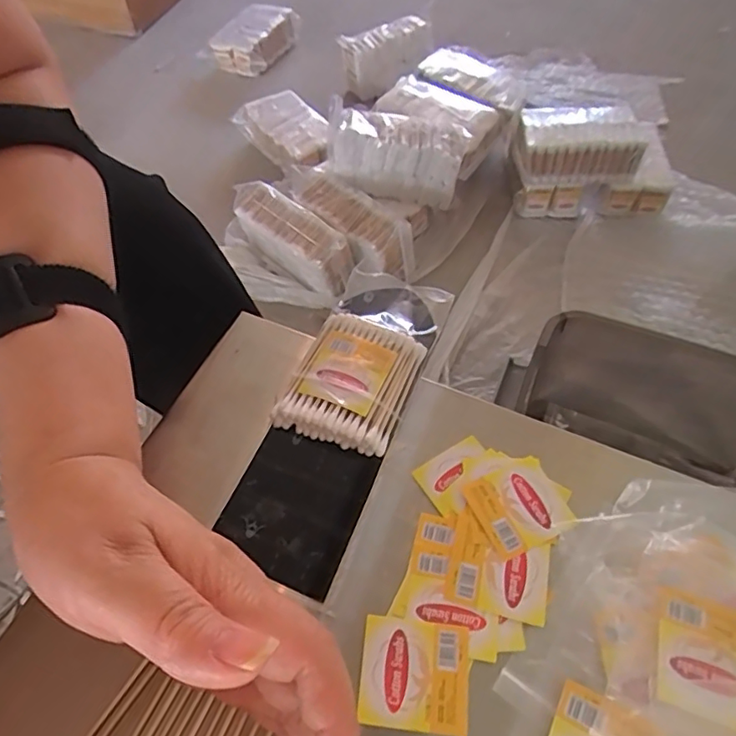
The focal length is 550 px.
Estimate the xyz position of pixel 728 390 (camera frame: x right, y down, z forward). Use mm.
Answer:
(442, 28, 678)

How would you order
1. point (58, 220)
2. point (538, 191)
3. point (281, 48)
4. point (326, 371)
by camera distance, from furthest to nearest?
point (281, 48)
point (538, 191)
point (326, 371)
point (58, 220)

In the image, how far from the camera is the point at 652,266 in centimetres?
94.6

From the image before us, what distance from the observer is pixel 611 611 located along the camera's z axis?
22.7 cm

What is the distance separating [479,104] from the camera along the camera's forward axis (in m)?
0.988

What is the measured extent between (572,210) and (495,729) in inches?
38.20

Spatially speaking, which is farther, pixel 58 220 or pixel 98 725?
pixel 58 220

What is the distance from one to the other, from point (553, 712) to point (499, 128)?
3.144 feet

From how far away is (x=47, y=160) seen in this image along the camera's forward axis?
0.835 ft

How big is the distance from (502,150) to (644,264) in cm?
33.5

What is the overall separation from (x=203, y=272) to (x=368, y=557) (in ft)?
0.824

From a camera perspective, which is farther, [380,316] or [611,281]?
[611,281]

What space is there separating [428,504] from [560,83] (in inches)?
53.02

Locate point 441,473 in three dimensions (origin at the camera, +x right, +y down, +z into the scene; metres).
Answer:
(0.036, 0.052, 0.274)

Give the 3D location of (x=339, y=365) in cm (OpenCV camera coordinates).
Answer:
(-1.5, -0.1, 29.5)

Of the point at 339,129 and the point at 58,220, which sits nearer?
the point at 58,220

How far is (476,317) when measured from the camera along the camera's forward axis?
35.25 inches

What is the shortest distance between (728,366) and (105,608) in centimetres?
70.6

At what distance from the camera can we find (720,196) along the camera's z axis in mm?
1037

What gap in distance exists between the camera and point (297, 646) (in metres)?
0.173

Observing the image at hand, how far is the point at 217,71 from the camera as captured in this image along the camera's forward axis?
128.4cm

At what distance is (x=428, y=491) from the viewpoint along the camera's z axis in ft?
0.882

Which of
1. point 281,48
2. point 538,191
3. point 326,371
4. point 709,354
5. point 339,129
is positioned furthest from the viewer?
point 281,48
